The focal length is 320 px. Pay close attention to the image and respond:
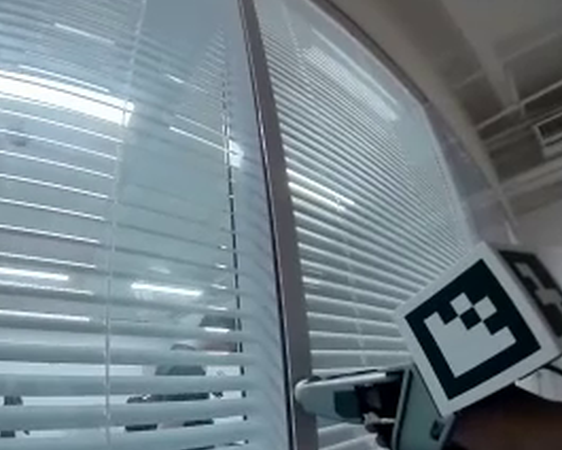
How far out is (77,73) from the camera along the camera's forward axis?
10.86 inches

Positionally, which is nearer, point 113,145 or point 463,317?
point 463,317

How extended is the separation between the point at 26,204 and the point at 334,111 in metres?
0.553

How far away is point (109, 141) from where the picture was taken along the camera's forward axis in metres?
0.266

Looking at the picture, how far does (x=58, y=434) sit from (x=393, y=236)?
569 mm

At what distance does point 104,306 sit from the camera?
0.661 feet

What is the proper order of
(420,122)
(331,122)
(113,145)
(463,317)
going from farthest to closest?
(420,122), (331,122), (113,145), (463,317)

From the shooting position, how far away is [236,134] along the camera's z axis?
384mm

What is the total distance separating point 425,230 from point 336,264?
0.419 meters

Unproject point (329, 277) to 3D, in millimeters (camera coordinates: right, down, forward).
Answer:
(60, 61, 390)

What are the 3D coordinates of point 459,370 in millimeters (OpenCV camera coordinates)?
(90, 65, 138)

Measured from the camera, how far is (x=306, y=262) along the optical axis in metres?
0.368

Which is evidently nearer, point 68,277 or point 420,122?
point 68,277

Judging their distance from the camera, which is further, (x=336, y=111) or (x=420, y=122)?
(x=420, y=122)

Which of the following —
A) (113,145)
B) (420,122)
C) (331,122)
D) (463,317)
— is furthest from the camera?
(420,122)

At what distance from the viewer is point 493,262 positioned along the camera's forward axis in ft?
0.478

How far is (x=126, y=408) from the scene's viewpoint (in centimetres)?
17.6

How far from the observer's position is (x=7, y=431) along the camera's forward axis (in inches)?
4.70

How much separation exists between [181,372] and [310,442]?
140 millimetres

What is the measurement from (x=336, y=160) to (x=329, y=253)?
0.189 meters

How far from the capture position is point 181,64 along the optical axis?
1.249ft

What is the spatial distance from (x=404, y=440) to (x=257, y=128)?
36.3 centimetres

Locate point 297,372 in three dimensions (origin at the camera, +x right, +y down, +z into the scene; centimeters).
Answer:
(1.9, 13.3, 27.3)
